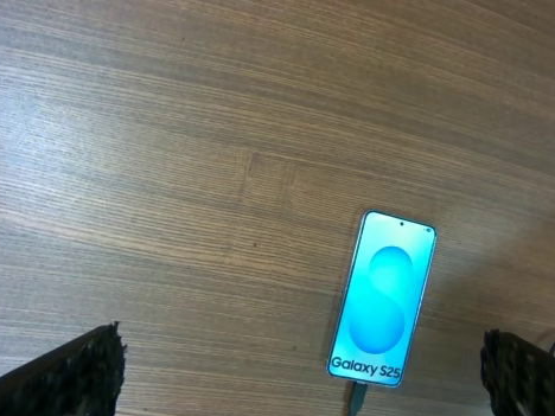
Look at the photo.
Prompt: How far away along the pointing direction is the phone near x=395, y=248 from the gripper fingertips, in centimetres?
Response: 21.8

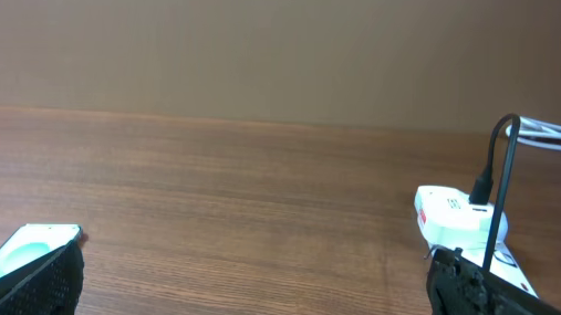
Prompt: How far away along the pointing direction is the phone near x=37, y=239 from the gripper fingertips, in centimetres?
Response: 20.8

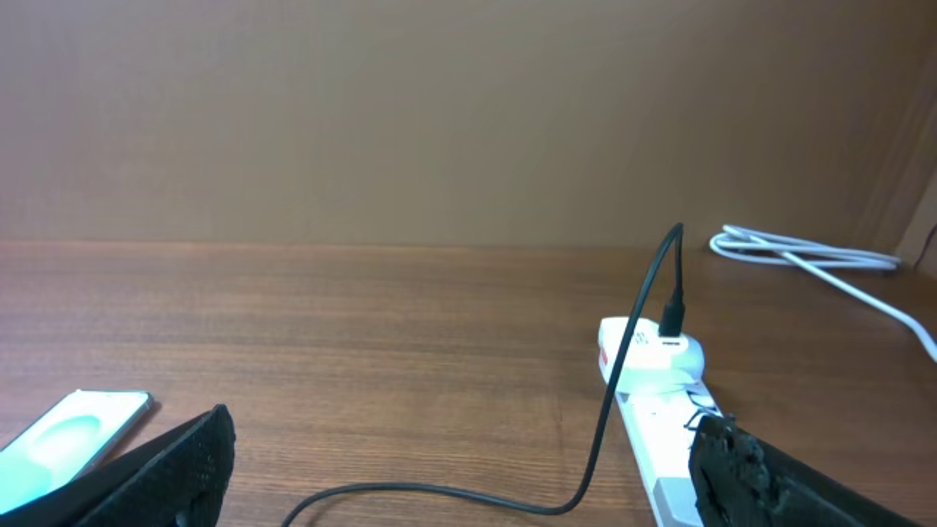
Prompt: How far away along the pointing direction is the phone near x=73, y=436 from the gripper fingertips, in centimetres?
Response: 17.2

